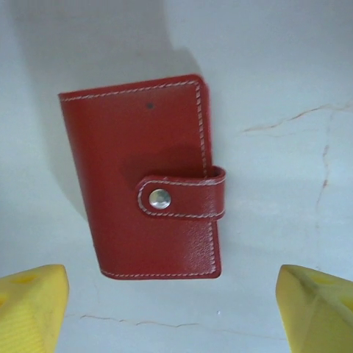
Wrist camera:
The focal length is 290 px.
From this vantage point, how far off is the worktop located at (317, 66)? approximately 11.6 cm
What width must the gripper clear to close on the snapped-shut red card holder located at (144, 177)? approximately 7.4 cm
